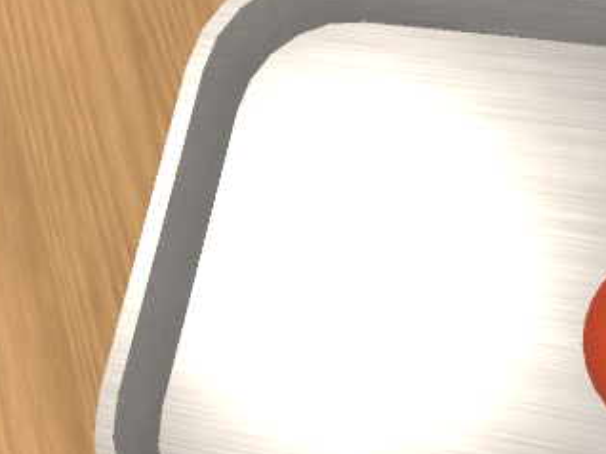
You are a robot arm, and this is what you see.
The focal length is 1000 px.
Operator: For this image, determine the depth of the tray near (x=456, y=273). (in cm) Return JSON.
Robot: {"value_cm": 23.4}
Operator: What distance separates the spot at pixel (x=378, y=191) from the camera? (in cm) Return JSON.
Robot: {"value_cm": 24.5}
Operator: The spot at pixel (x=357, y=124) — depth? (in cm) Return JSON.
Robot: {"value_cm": 25.2}
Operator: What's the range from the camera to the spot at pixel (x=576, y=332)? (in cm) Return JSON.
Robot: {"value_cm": 22.2}
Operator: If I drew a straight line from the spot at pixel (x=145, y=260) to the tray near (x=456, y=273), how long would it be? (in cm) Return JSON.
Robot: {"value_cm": 7.2}
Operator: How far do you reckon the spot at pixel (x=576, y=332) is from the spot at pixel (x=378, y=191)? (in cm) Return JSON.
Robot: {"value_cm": 5.9}
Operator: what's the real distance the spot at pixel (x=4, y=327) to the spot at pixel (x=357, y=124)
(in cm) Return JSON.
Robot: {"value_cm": 10.6}
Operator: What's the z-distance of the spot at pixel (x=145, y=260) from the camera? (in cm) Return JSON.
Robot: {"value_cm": 23.0}
